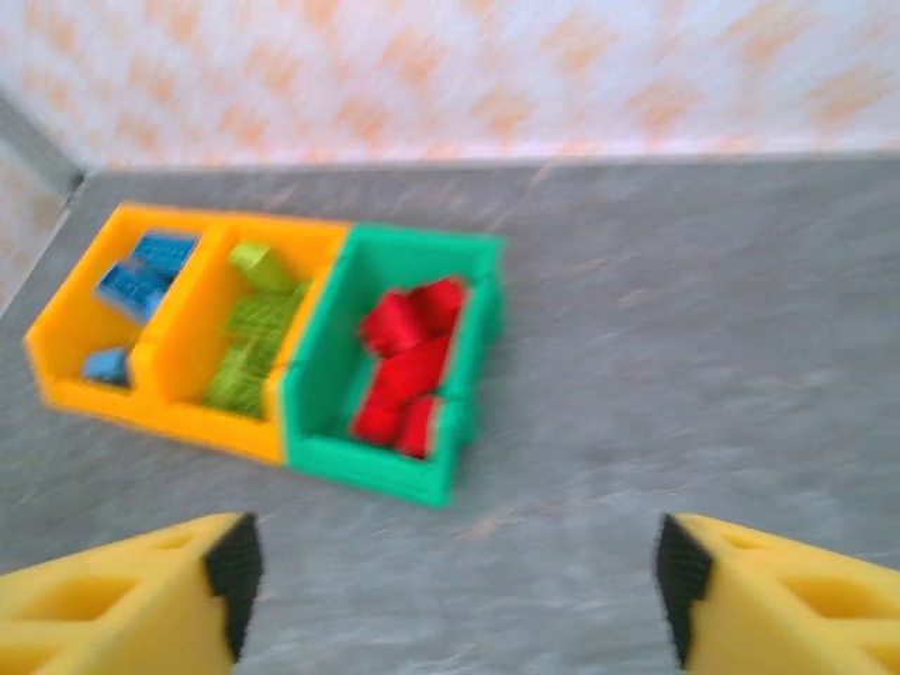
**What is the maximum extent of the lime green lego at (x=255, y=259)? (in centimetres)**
About 5.7 cm, I think.

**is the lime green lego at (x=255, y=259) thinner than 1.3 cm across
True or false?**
false

